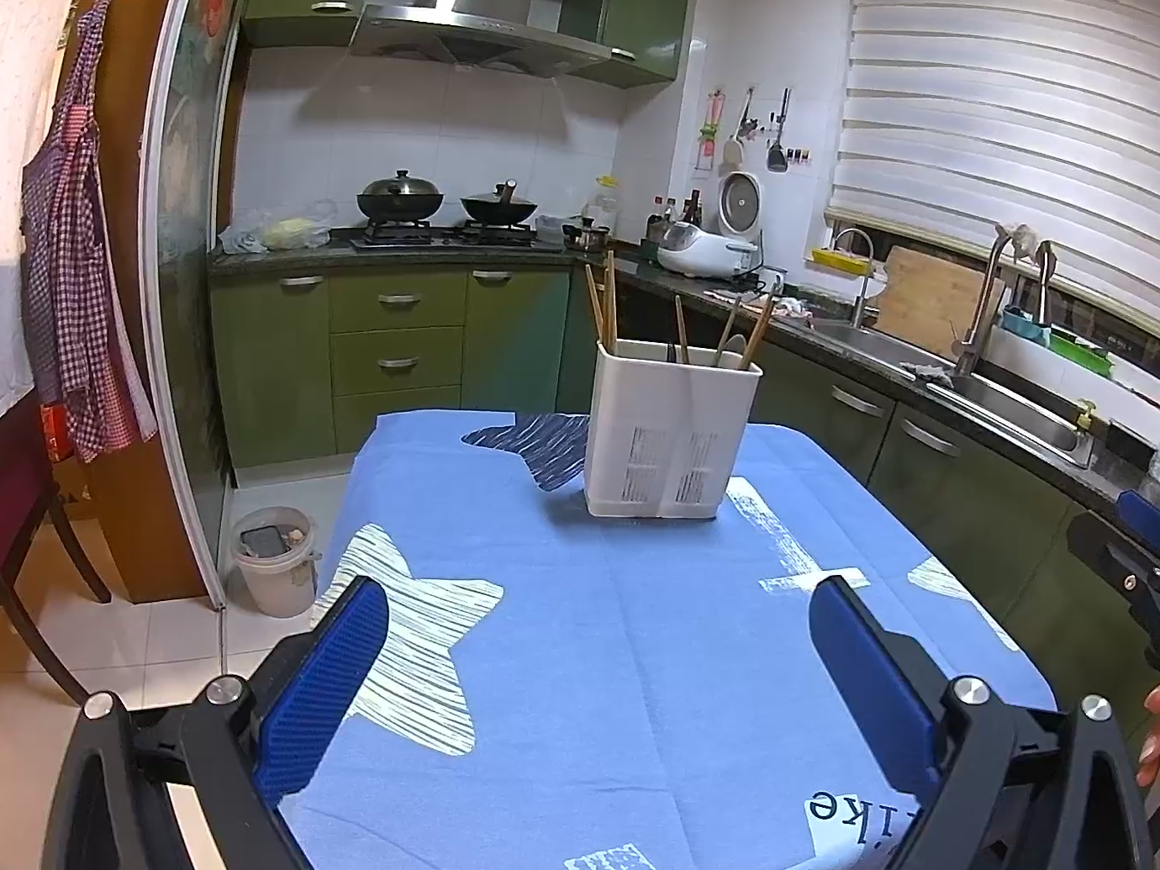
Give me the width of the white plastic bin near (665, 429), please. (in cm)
14.1 centimeters wide.
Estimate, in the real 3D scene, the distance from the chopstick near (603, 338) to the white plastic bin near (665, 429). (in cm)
My estimate is 9.8 centimeters.
